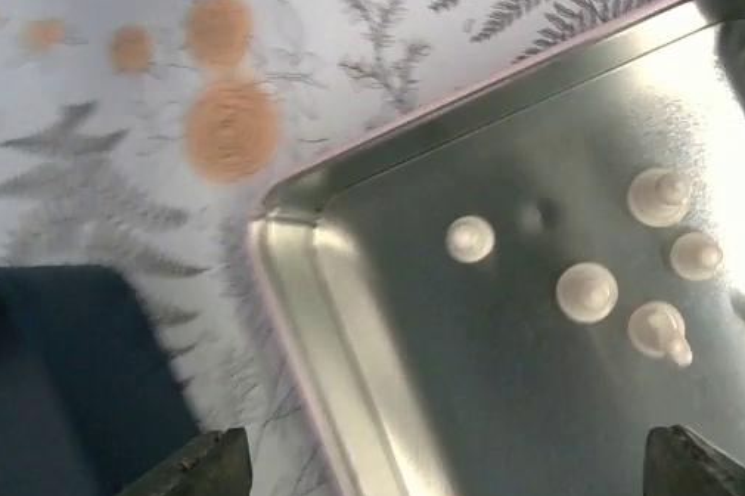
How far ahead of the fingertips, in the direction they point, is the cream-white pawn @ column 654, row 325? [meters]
0.109
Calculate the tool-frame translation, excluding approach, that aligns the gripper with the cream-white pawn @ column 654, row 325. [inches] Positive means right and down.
2.8, 1.8
